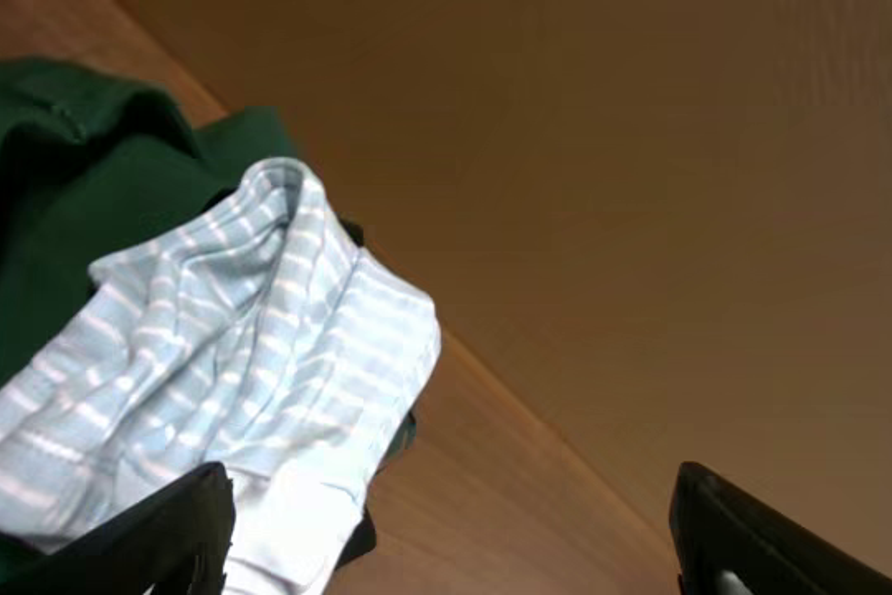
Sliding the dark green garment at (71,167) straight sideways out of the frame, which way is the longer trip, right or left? Right.
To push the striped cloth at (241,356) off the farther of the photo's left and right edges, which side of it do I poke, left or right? Left.
